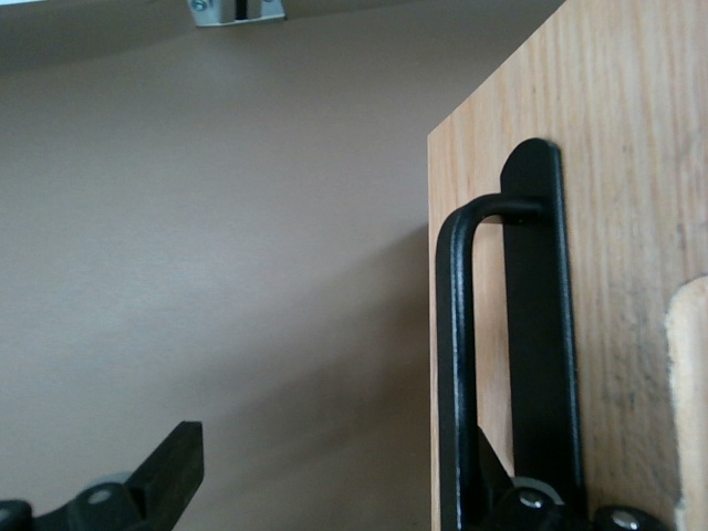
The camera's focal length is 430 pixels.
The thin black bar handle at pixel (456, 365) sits 6.8 cm from the gripper's fingertips.
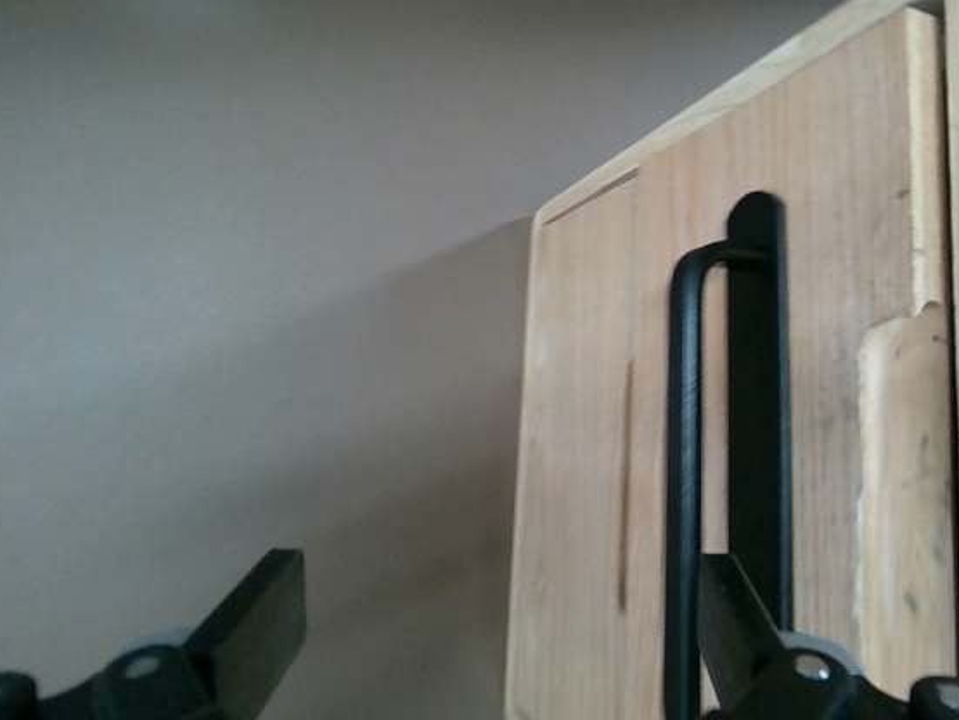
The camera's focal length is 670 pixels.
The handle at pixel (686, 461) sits 6.8 cm from the gripper's fingertips.
